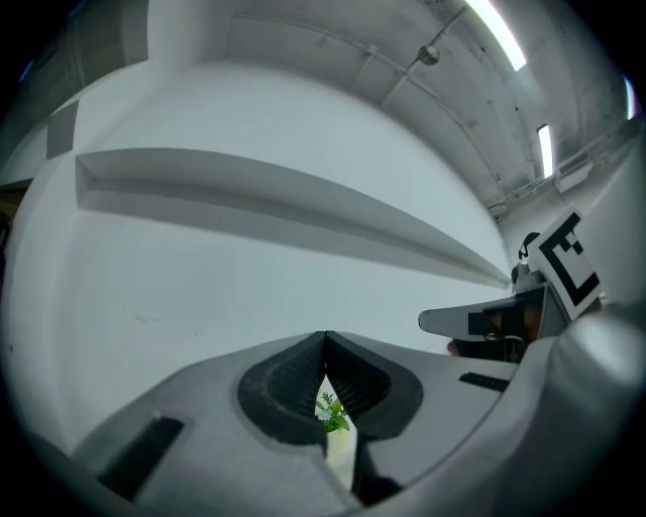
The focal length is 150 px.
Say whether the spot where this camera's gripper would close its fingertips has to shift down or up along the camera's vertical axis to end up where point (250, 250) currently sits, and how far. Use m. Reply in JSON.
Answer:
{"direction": "up", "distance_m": 0.075}

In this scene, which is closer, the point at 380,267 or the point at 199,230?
the point at 199,230

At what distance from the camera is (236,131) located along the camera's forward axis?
0.35 meters

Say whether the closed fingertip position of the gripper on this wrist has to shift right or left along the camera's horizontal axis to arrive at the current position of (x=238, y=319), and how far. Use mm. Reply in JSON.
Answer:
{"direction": "left", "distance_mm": 225}

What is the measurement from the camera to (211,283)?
1.155ft

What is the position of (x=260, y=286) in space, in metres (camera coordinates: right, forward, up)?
(-0.170, 0.401, -0.078)

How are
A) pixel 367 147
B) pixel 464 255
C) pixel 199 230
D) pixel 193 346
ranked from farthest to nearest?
pixel 464 255 → pixel 367 147 → pixel 199 230 → pixel 193 346

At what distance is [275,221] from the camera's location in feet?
1.56

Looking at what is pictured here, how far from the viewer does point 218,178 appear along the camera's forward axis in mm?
382

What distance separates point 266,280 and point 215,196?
0.33 metres

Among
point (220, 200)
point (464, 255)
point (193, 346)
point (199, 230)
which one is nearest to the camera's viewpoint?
point (193, 346)

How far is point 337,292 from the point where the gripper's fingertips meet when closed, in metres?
0.38

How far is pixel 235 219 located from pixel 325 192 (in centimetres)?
29.1

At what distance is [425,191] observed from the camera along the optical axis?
2.157 feet

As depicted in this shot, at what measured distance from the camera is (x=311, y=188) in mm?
436

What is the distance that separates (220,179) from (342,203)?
0.40 m

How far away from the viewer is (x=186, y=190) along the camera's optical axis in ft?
1.26

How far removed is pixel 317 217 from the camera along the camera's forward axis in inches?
21.36

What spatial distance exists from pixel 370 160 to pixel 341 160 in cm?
16.8

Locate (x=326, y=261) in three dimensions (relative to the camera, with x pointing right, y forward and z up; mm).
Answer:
(13, 502, -9)

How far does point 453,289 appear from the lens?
0.78m

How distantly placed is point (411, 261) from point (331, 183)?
52.8 cm

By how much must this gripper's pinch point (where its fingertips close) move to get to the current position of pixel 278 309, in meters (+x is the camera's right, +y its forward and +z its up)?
(-0.130, 0.289, -0.088)

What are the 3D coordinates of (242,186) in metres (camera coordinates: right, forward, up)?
(-0.250, 0.423, 0.227)

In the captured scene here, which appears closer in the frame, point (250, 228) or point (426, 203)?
point (250, 228)

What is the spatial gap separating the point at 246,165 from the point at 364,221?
1.483 ft

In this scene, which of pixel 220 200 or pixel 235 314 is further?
pixel 220 200
